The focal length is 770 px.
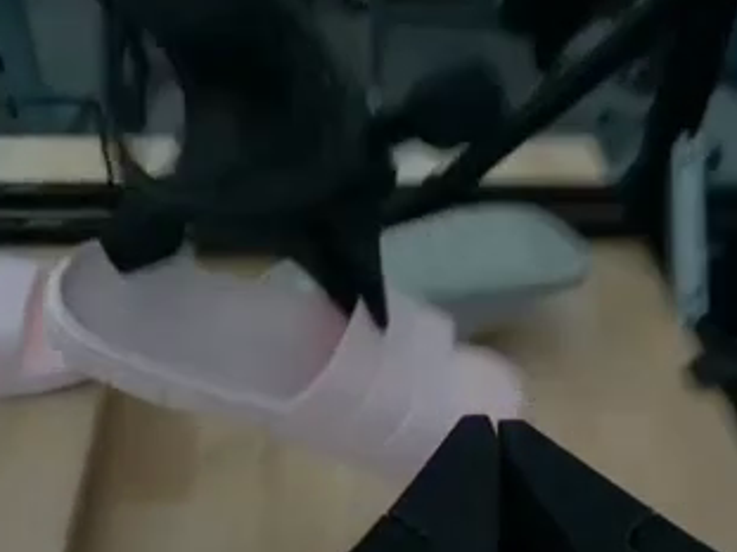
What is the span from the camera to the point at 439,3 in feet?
9.088

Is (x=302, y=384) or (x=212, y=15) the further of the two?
(x=302, y=384)

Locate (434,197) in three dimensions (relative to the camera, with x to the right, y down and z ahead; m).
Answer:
(0.059, -0.067, 0.675)

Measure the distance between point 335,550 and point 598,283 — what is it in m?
0.342

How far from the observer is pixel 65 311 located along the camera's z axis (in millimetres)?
343

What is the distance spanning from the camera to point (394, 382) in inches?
14.77

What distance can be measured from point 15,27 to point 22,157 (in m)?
1.858

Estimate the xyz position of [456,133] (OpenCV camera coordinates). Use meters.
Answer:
(0.036, -0.057, 0.314)

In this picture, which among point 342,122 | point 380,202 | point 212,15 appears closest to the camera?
point 212,15

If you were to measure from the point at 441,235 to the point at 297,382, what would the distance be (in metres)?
0.264

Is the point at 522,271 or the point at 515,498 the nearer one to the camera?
the point at 515,498

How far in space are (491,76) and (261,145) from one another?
0.101 m

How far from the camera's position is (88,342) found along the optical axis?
340 mm

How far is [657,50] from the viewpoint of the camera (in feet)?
1.984

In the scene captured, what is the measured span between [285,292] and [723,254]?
1.651 feet

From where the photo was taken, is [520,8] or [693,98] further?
[520,8]

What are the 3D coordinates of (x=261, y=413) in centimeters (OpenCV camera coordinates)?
(-4.9, 6.4, 35.9)

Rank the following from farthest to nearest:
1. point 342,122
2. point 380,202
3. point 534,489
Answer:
point 380,202
point 342,122
point 534,489

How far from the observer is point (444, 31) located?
110.54 inches

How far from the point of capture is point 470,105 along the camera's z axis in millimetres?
311

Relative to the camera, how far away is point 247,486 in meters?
0.493

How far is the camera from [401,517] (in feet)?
0.240

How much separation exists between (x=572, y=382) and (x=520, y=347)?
52 mm
